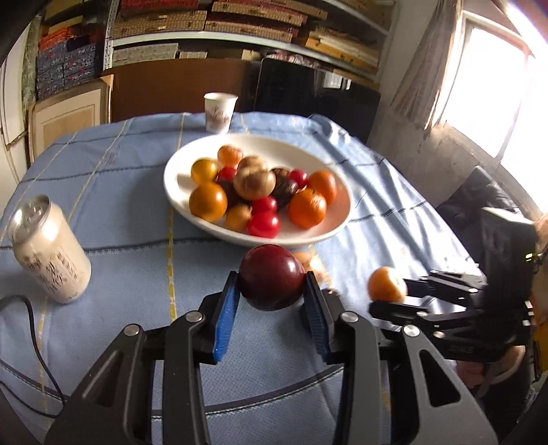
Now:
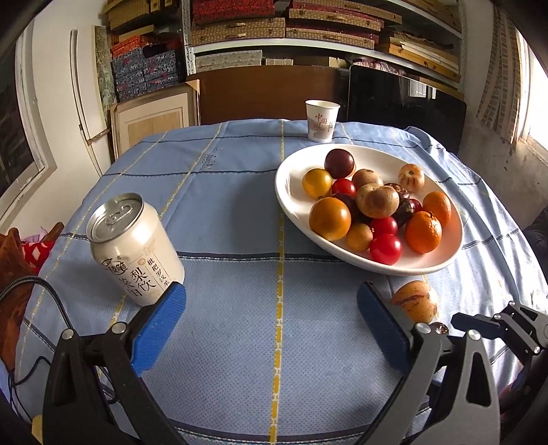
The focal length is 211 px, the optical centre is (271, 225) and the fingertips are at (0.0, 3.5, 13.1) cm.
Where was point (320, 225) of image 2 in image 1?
[197, 208]
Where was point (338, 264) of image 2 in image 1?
[222, 243]
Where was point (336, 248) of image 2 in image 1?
[215, 229]
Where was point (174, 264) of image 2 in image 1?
[80, 258]
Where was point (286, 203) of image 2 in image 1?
[172, 192]
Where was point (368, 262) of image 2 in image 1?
[246, 239]
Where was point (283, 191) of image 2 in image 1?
[171, 182]
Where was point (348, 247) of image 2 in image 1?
[229, 227]
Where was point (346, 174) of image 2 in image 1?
[233, 162]
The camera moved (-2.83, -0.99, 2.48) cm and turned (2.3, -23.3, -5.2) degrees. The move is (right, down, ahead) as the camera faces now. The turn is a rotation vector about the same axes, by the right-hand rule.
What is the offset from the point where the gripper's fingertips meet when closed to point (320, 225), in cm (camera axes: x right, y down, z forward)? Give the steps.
In image 1: (197, 208)
Lens distortion: too large to triangulate
Depth ≈ 17.3 cm
Right of the camera ≈ 4.2 cm
Down from the camera ≈ -0.1 cm
Offset = (right, down, depth) − fingertips = (4.2, -0.1, 17.3) − (0.0, 3.5, 13.1) = (4.2, -3.6, 4.2) cm
Would closing now pinch that exact spot? no
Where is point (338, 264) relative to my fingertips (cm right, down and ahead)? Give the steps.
In image 1: (222, 243)
Lens distortion: too large to triangulate
Depth ≈ 19.5 cm
Right of the camera ≈ 6.6 cm
Down from the camera ≈ 3.8 cm
Offset = (right, down, depth) − fingertips = (6.6, 3.8, 19.5) − (0.0, 3.5, 13.1) = (6.6, 0.3, 6.4) cm
Would closing now pinch that exact spot? no
